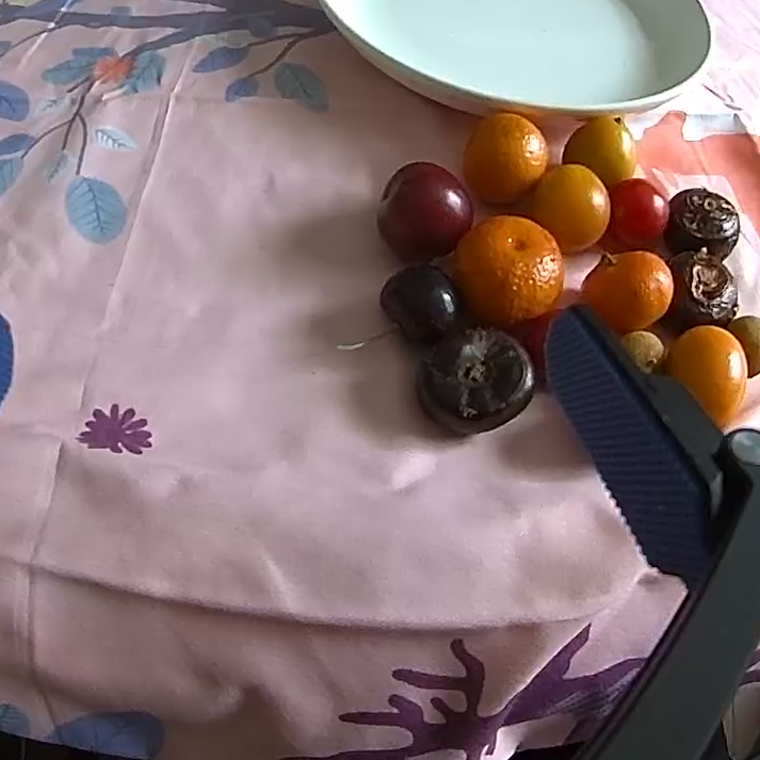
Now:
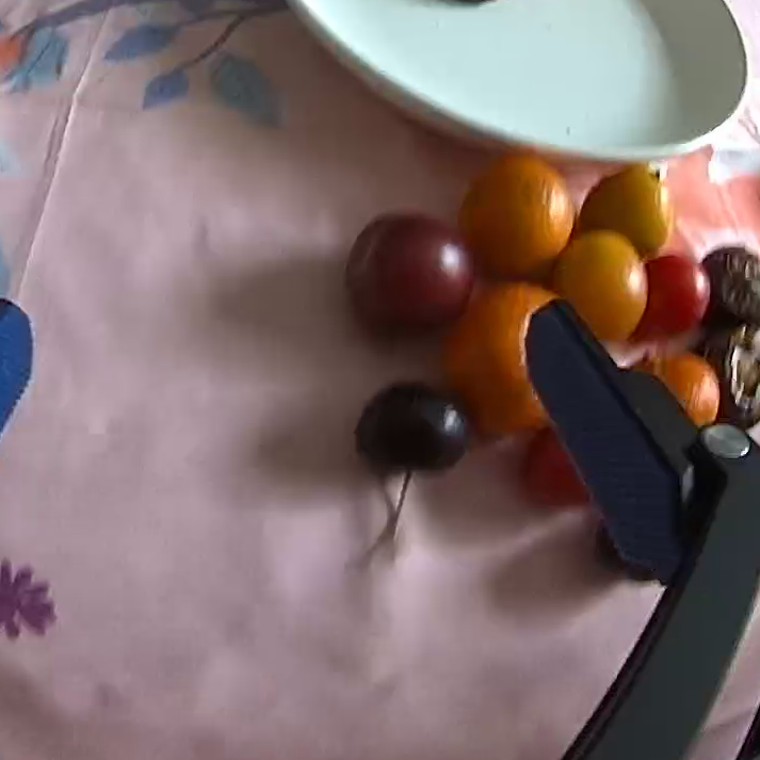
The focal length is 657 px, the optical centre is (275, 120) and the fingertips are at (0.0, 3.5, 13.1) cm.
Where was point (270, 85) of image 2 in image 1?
[320, 82]
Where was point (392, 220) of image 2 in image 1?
[411, 168]
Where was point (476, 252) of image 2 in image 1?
[474, 187]
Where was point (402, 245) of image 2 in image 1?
[418, 187]
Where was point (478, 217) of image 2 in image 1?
[472, 157]
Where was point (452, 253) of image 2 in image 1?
[456, 193]
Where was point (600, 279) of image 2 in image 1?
[568, 197]
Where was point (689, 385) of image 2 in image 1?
[641, 276]
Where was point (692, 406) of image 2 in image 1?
[644, 293]
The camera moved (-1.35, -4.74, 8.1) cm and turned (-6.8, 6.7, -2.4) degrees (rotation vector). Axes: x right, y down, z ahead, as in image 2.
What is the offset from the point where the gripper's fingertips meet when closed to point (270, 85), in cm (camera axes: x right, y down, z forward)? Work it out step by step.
In image 1: (320, 82)
Lens distortion: small
With the camera's turn undone = (320, 82) rotated by (6.8, -6.7, 2.4) degrees = (246, 3)
Disparity in y = 3 - 85 = -82 px
Pixels from centre = 3 - 120 = -117 px
Depth = (focal length * move down - pixels from centre * move ahead) / disparity = (657 * (-4.74) - (-117) * 8.1) / (-82) = (-3114.18 - (-947.7)) / (-82) = -2166.48 / (-82) = 26.4 cm
Right of the camera = (x - centre x) * depth / focal length = (270 - 275) * 26.4 / 657 = -0.2 cm
Down from the camera = (y - centre y) * depth / focal length = (85 - 120) * 26.4 / 657 = -1.4 cm
Offset = (right, down, depth) - fingertips = (-0.2, -1.4, 26.4) - (0.0, 3.5, 13.1) = (-0.2, -4.9, 13.3) cm
Is that point where the fingertips would close? no
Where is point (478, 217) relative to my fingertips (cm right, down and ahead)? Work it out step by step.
In image 1: (472, 157)
Lens distortion: small
With the camera's turn undone = (472, 157) rotated by (6.8, -6.7, 2.4) degrees = (391, 85)
Disparity in y = 85 - 217 = -132 px
Pixels from centre = 85 - 120 = -35 px
Depth = (focal length * move down - pixels from centre * move ahead) / disparity = (657 * (-4.74) - (-35) * 8.1) / (-132) = (-3114.18 - (-283.5)) / (-132) = -2830.68 / (-132) = 21.4 cm
Right of the camera ~ 6.9 cm
Down from the camera ~ 3.3 cm
Offset = (right, down, depth) - fingertips = (6.9, 3.3, 21.4) - (0.0, 3.5, 13.1) = (6.9, -0.2, 8.3) cm
Is that point where the fingertips would close? no
